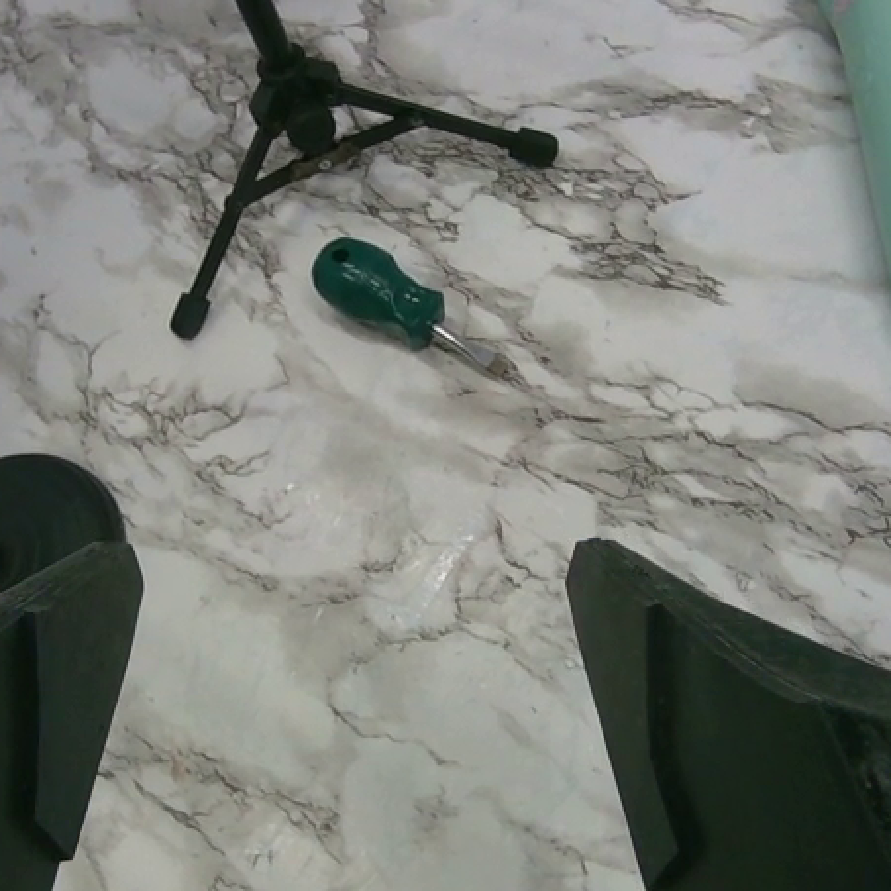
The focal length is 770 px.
Question: To be centred horizontally in the shot, must the small tripod stand near (297, 93) move to the right or to the left?
Answer: right

Question: Does the small green-handled screwdriver near (360, 279) lie within 88 mm of the gripper's fingertips in a direct line? True or false?
Answer: False

Question: In the displayed image, does the small tripod stand near (297, 93) lie down or up relative to the small green-handled screwdriver near (360, 279)?
Answer: up

